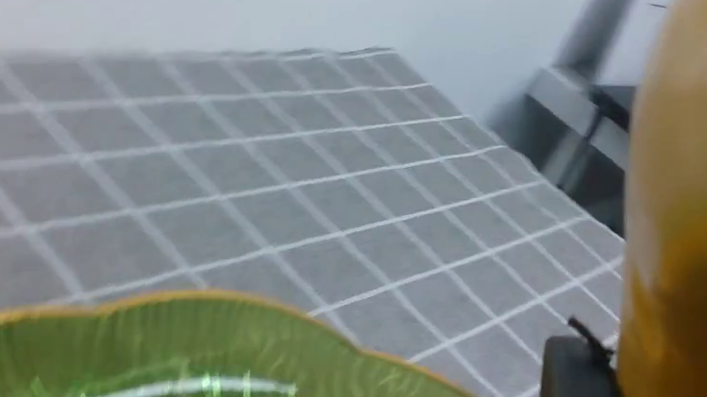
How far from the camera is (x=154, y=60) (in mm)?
541

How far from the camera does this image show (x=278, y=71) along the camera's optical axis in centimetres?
61.0

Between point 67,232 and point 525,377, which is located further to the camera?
point 525,377

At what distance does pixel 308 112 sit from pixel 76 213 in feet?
0.717

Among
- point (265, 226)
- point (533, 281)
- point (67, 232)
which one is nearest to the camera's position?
point (67, 232)

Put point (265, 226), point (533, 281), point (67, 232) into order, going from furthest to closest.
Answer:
point (533, 281) > point (265, 226) > point (67, 232)

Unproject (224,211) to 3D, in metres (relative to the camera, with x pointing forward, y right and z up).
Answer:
(0.444, -0.067, -0.007)

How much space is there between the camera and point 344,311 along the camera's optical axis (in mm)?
426

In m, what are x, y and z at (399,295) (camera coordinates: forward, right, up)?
(0.458, 0.025, -0.052)

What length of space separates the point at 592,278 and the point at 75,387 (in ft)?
1.287

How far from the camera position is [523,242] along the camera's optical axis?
0.569 m

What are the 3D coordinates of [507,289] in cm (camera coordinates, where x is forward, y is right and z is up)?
(51.4, 9.3, -5.6)

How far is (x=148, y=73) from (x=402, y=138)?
0.608ft

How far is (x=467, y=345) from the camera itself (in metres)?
0.451

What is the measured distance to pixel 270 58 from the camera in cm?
62.2

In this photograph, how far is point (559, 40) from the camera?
2.884 ft

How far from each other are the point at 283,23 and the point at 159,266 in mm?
264

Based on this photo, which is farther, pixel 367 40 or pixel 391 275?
pixel 367 40

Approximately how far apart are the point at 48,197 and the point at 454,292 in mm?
222

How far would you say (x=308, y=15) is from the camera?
610mm

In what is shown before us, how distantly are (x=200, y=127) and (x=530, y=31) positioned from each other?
1.437 ft

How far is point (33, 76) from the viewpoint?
469mm

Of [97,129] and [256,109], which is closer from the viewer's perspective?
[97,129]
